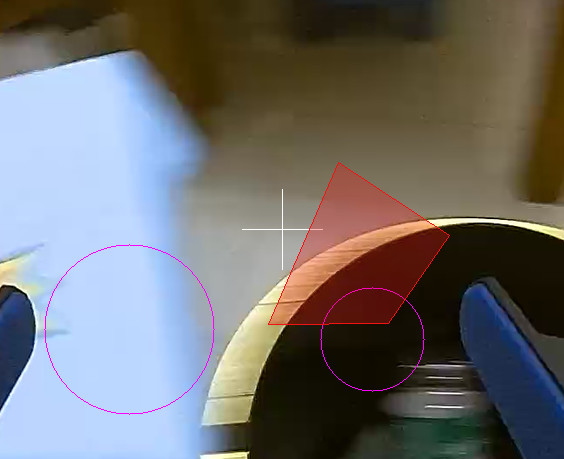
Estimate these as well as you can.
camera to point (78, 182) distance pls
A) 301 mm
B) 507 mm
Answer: A
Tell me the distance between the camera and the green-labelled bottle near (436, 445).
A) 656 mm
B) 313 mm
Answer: B
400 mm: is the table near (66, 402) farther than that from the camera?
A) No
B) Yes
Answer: A
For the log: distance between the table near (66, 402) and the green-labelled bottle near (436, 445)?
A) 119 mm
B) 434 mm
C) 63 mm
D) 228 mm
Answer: D
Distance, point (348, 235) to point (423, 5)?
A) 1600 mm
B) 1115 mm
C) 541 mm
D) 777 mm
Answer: D
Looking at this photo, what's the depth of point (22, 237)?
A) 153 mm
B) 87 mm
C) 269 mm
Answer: C
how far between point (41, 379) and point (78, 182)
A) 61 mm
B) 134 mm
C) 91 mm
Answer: B
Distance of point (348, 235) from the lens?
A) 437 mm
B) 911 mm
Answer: B
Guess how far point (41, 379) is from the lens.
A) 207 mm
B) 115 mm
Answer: A
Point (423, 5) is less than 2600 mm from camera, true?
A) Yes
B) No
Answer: A
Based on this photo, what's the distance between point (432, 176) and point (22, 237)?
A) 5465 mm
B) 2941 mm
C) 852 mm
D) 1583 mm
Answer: C
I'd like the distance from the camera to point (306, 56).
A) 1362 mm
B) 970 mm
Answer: A
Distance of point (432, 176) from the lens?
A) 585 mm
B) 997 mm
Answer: B
